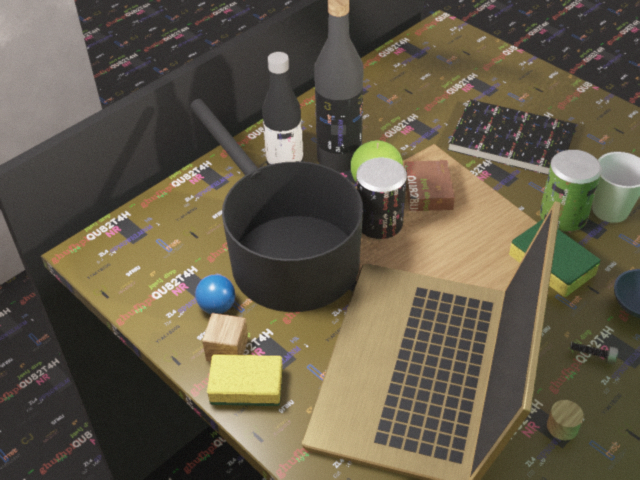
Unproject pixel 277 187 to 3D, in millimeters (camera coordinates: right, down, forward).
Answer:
(-65, -80, 1325)

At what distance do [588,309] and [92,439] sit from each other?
131.1 cm

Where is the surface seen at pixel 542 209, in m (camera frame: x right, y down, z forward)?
(0.347, -0.048, 1.349)

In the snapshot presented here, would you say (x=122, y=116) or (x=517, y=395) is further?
(x=122, y=116)

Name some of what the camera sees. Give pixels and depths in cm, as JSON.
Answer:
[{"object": "can", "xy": [571, 188], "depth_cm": 127.4}, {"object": "bottle", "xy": [338, 93], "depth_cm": 132.9}]

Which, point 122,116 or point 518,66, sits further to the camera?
point 518,66

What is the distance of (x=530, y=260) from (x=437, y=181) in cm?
29.6

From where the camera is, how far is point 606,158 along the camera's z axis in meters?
1.338

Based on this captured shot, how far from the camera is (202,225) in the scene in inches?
53.90

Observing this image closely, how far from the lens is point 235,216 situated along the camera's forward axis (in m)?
1.292

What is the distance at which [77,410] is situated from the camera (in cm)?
213.6

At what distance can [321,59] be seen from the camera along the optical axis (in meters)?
1.315

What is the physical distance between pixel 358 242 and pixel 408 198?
0.623ft

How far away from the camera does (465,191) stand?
55.49 inches

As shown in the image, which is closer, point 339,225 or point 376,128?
point 339,225

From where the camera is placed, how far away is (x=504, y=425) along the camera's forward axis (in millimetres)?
954

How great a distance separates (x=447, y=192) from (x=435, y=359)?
31.2 cm

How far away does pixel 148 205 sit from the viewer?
1402 millimetres
